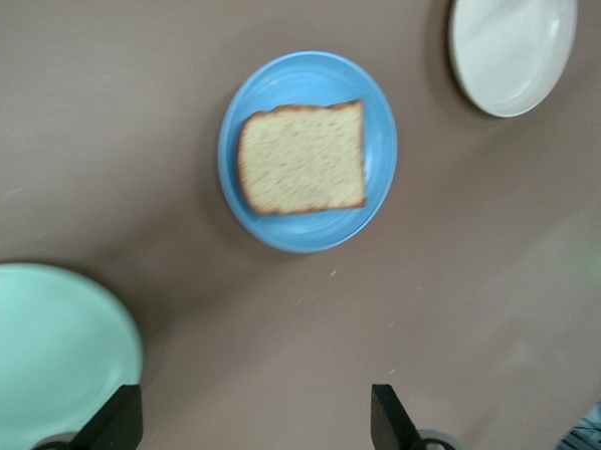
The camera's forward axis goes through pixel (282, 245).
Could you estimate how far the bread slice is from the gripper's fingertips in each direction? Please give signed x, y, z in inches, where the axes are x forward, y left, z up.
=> 9.1, -1.1, 6.1
